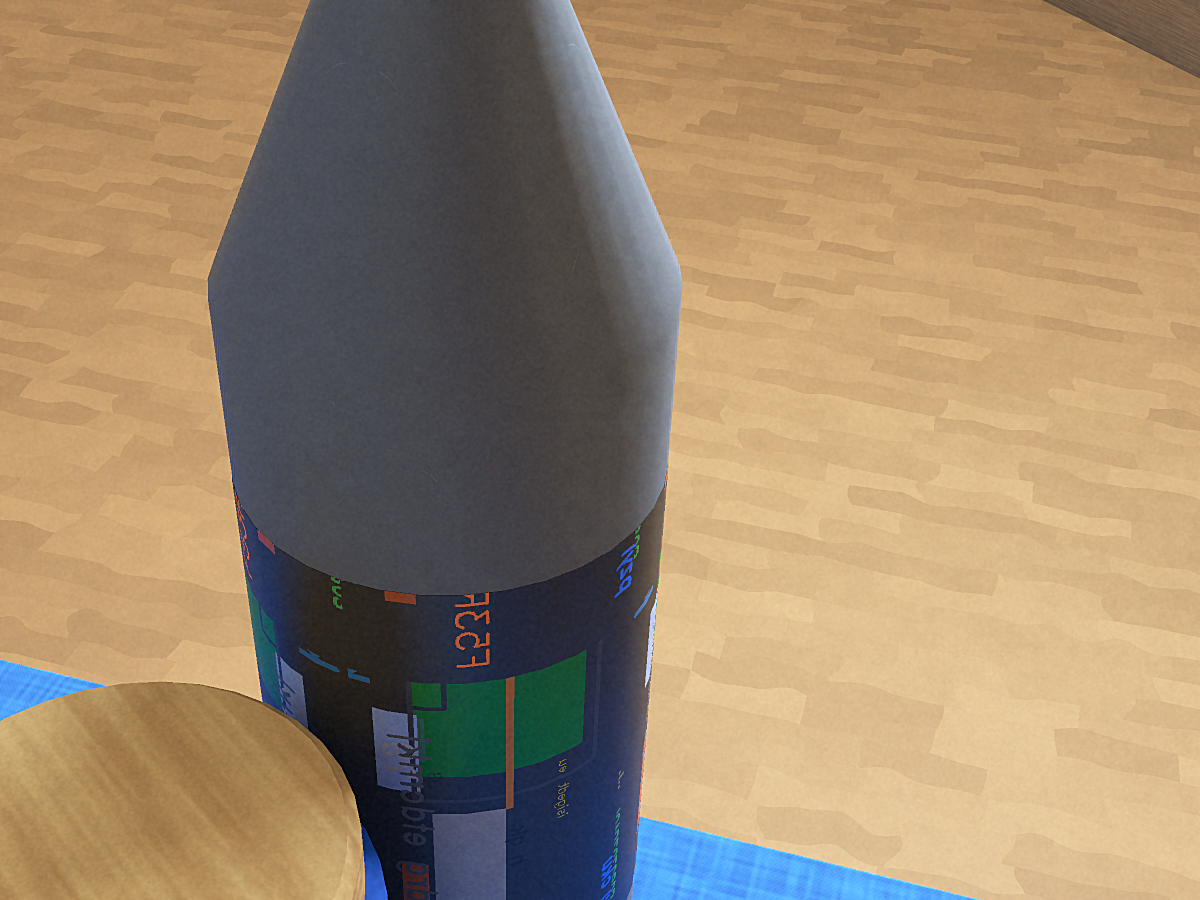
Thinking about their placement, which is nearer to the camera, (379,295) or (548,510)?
(379,295)

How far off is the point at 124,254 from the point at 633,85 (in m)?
0.960

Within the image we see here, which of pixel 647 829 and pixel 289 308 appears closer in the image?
pixel 289 308

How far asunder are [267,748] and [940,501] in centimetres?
157.5

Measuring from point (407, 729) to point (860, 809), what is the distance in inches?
47.47

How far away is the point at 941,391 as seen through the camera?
194.2 cm

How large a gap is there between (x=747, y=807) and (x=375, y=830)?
1.161 metres

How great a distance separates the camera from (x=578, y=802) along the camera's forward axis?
28.2cm

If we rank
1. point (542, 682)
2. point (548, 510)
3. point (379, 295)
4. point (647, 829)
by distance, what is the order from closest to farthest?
1. point (379, 295)
2. point (548, 510)
3. point (542, 682)
4. point (647, 829)

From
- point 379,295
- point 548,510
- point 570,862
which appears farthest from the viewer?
point 570,862

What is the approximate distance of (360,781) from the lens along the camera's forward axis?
0.883 ft

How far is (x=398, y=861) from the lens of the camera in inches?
11.00

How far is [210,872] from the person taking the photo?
0.763 feet

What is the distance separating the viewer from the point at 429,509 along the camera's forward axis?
0.228m

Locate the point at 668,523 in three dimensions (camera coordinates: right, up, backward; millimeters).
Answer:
(77, -82, -1713)

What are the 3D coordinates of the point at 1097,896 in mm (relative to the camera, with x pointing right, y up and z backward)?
(433, -389, -1331)

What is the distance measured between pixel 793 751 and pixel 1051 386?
2.436 ft

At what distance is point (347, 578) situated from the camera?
24.0 cm

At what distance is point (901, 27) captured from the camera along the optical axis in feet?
9.564

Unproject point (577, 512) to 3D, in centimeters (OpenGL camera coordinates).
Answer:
(-0.4, -1.0, -23.8)

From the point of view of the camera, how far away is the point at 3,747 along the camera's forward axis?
0.251 m

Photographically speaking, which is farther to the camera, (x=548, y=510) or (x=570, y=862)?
(x=570, y=862)

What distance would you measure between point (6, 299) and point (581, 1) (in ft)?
4.494
